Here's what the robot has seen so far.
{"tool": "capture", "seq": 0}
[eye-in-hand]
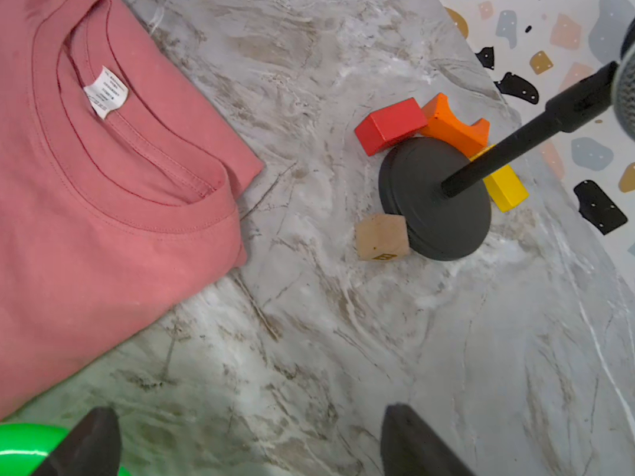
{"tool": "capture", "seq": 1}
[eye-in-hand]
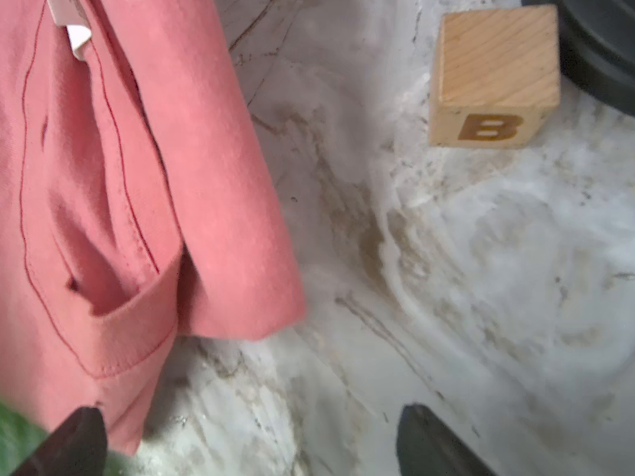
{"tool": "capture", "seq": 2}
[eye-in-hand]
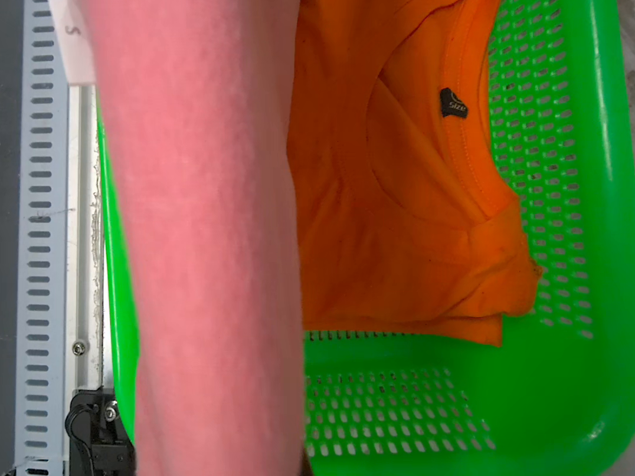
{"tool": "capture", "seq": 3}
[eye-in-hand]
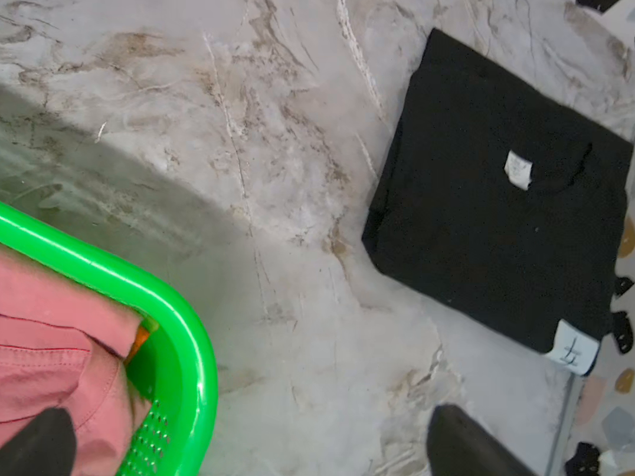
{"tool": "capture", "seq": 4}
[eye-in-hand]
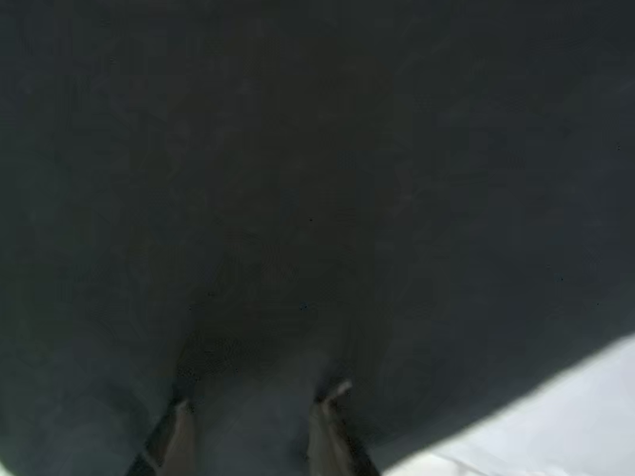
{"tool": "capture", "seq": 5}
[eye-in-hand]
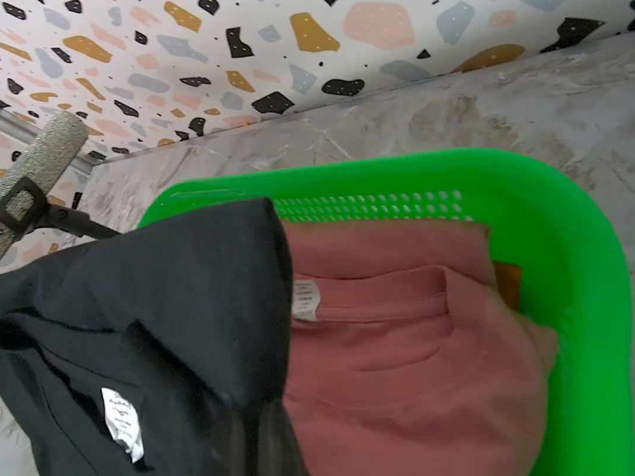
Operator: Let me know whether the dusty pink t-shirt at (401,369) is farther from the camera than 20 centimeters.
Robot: Yes
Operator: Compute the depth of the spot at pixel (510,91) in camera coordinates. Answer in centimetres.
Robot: 32.6 centimeters
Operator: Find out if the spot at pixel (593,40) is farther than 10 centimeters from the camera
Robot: Yes
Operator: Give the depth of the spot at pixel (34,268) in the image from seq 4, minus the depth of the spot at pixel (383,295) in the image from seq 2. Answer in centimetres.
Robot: -18.4 centimeters
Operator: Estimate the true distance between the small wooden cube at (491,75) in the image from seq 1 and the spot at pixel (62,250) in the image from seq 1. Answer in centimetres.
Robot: 15.4 centimeters
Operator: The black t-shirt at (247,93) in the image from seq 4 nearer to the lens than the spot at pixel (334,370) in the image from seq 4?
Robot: Yes
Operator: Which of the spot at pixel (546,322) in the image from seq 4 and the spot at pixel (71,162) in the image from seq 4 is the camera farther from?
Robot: The spot at pixel (546,322) in the image from seq 4
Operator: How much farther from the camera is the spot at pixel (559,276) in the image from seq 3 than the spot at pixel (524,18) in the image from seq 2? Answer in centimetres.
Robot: 18.4 centimeters
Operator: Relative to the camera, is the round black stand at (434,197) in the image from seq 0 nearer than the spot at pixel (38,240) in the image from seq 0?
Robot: No
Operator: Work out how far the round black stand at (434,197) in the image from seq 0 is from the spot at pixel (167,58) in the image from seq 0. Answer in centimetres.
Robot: 26.1 centimeters
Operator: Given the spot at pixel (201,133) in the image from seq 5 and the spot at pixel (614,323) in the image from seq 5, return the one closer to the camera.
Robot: The spot at pixel (614,323) in the image from seq 5
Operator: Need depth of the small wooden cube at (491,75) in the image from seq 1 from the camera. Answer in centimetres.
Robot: 11.8 centimeters
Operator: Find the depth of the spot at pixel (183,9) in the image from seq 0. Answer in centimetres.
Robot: 33.7 centimeters
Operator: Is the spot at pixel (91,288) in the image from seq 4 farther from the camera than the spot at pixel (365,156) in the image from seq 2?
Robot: No
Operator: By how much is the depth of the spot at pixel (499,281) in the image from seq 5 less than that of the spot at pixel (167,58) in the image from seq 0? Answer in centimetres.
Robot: 6.4 centimeters
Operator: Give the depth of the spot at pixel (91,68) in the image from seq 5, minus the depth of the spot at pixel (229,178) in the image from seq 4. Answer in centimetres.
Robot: 38.9 centimeters
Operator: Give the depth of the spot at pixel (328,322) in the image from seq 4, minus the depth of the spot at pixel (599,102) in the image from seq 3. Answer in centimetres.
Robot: -38.8 centimeters
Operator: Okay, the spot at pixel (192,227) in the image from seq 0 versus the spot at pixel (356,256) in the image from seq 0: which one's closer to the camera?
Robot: The spot at pixel (192,227) in the image from seq 0
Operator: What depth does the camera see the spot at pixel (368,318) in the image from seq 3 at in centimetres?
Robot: 36.8 centimeters
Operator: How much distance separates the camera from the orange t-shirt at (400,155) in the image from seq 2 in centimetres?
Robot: 27.0 centimeters
